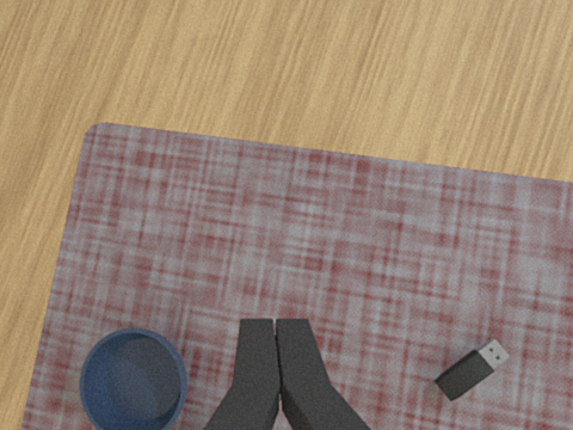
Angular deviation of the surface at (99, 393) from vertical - 22 degrees
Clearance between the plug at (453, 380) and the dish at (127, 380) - 0.14 m
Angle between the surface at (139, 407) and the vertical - 90 degrees
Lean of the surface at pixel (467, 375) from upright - 90 degrees
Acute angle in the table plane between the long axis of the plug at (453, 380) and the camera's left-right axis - 38 degrees
